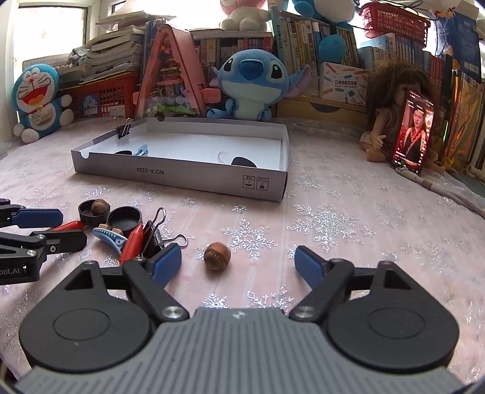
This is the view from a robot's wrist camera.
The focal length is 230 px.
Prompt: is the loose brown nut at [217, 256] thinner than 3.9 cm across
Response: Yes.

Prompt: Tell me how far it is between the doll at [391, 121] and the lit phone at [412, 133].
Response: Around 6.5 cm.

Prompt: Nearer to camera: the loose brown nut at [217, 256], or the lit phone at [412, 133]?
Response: The loose brown nut.

